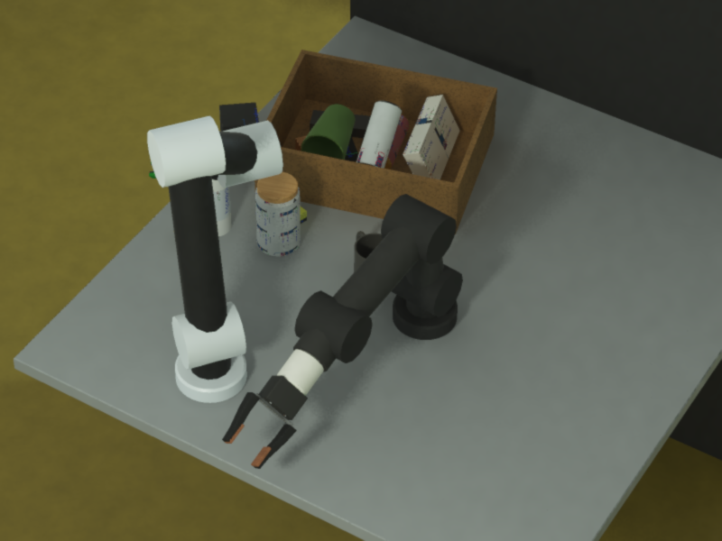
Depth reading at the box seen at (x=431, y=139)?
4.19 meters

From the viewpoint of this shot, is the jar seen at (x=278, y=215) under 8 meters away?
Yes

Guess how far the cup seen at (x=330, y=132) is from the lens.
4.14 meters

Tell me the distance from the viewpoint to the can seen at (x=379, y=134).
4.10 meters

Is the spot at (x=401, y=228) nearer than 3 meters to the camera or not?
No

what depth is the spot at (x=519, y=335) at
3.93 meters

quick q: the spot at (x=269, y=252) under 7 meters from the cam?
Yes

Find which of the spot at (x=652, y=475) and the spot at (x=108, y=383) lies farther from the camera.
The spot at (x=652, y=475)

